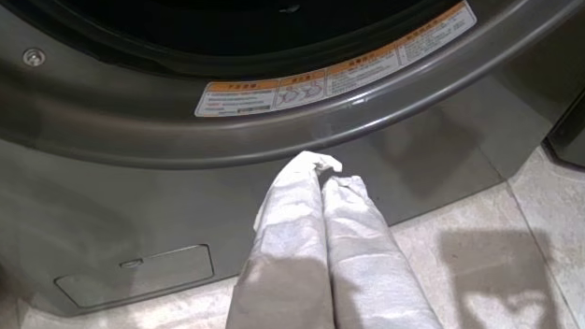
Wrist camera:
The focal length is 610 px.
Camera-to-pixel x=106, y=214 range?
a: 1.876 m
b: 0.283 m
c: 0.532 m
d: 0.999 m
c

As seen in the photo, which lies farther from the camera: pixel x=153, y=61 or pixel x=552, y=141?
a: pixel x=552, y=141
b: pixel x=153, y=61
a

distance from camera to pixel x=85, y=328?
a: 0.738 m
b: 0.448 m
a

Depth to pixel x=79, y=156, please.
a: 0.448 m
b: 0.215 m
a

